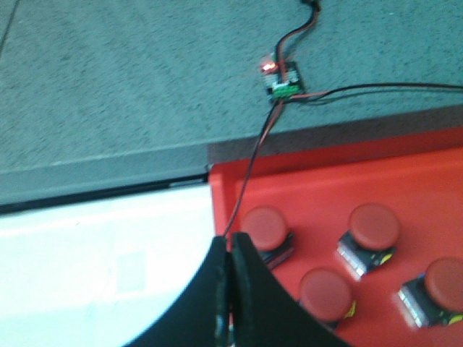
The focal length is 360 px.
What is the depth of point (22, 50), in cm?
42.1
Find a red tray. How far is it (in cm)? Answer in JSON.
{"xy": [420, 184], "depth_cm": 36.6}
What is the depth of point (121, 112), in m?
0.349
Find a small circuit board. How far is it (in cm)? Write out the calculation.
Position in the image: (278, 90)
Endpoints: (265, 85), (298, 74)
Size in pixels = √((298 − 265)² + (85 − 74)²) = 35 px
True size ≈ 3.3 cm
Depth = focal length × true size ÷ size in pixels = 360 × 3.3 ÷ 35 = 33.9 cm
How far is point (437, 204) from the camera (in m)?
0.353
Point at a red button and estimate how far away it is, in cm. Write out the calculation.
Position in the image: (375, 227)
Endpoints: (372, 249), (376, 204)
Size in pixels = √((376 − 372)² + (249 − 204)²) = 45 px
True size ≈ 3.6 cm
Depth = focal length × true size ÷ size in pixels = 360 × 3.6 ÷ 45 = 28.8 cm
